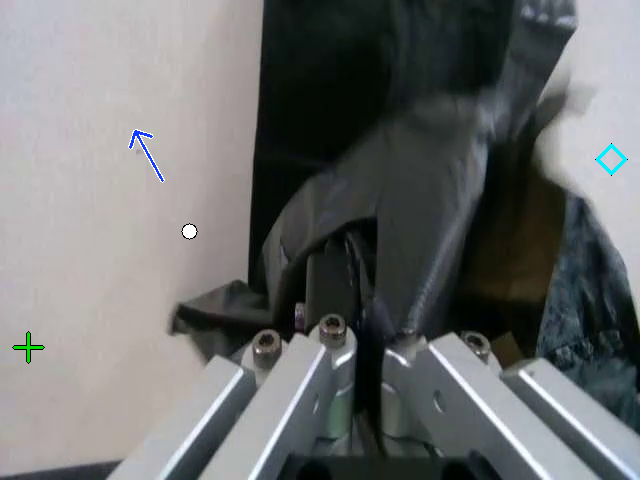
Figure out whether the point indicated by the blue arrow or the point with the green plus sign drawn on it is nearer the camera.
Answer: the point indicated by the blue arrow
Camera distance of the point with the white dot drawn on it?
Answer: 14 in
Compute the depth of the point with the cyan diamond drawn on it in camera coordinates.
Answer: 17 in
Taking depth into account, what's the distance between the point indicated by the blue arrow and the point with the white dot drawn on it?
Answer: 4 in
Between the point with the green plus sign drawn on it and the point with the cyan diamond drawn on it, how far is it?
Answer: 30 in
